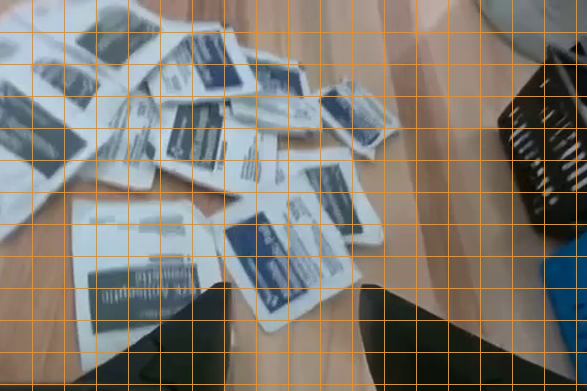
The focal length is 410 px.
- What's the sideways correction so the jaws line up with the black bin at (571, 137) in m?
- Right: 0.16 metres.
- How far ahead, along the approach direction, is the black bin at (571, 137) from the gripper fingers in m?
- About 0.14 metres.
